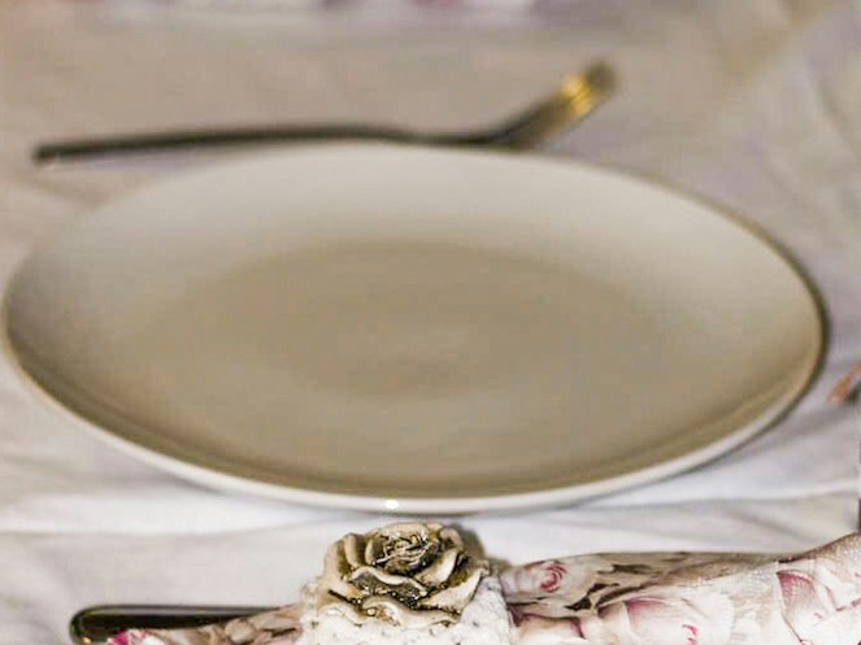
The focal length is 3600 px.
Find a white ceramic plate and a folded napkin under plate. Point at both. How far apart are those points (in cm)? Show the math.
White ceramic plate: at (416, 330), depth ≈ 116.4 cm
Folded napkin under plate: at (521, 635), depth ≈ 99.2 cm
Difference across the image ≈ 10.1 cm
Depth difference = 116.4 - 99.2 = 17.2 cm
Total distance = √(difference across the image² + depth difference²) = √(10.1² + 17.2²) = 19.9 cm
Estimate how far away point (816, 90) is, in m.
1.387
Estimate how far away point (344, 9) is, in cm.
145.5
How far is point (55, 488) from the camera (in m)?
1.099
